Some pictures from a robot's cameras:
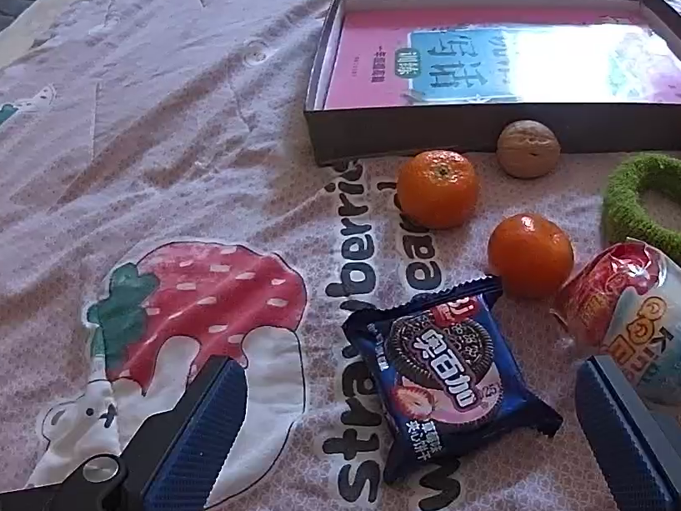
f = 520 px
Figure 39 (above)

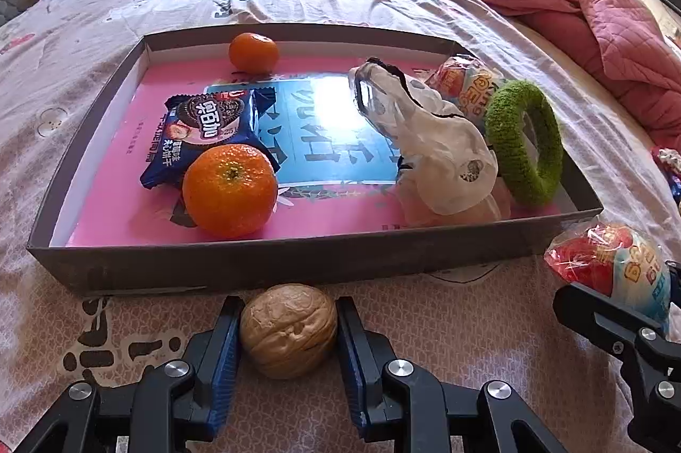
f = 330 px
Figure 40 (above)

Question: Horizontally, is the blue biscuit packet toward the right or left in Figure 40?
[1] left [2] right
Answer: 1

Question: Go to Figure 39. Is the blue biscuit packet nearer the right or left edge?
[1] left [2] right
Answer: 2

